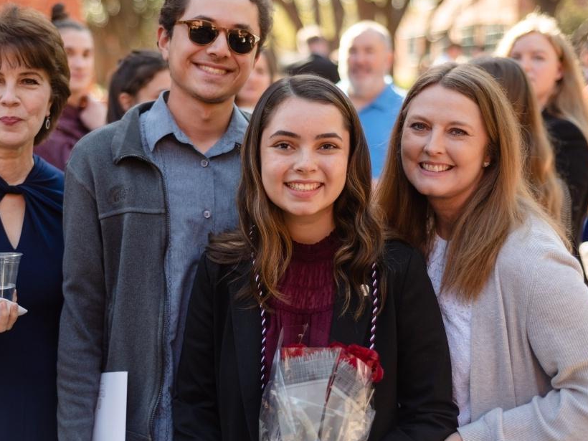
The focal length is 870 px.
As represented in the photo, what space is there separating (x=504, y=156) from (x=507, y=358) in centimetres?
63

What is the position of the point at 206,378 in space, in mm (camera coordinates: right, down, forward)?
(-264, 478, 2611)

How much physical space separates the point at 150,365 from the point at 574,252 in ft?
7.31

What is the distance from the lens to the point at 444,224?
9.64 feet

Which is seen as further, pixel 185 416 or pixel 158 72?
pixel 158 72

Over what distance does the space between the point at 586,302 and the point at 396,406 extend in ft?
2.05

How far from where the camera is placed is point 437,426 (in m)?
2.52

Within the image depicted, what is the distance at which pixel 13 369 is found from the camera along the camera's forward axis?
2.87 metres

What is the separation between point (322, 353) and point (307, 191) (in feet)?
1.66

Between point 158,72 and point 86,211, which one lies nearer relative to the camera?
point 86,211

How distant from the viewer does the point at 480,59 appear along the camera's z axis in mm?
4754

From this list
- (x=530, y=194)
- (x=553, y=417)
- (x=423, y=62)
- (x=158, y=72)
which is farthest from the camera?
(x=423, y=62)

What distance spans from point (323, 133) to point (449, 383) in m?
0.82

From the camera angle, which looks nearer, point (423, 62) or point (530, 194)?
point (530, 194)

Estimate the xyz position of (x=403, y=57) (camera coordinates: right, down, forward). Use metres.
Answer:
(5.97, -8.95, 47.94)

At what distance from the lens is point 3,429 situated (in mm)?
2870

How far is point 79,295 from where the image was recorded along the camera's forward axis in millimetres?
2680

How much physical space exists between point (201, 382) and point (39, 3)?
453cm

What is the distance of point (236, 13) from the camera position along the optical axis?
280 cm

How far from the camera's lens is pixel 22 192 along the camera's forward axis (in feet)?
9.96

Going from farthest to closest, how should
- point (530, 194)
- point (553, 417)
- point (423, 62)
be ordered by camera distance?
1. point (423, 62)
2. point (530, 194)
3. point (553, 417)

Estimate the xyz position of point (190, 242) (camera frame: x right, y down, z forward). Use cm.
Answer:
(-33, 7, 275)

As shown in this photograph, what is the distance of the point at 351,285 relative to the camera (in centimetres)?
256
